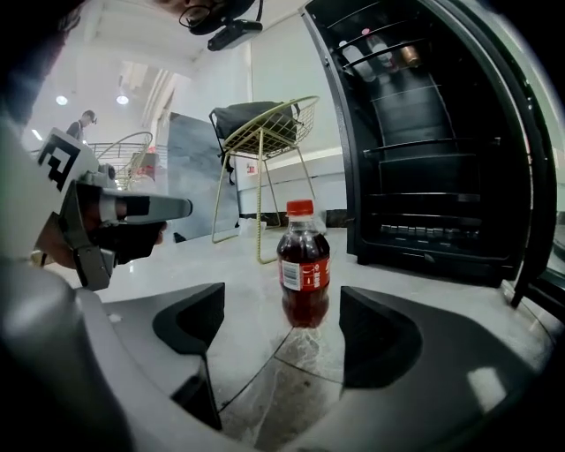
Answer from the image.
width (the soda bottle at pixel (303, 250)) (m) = 0.053
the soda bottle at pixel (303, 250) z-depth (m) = 0.128
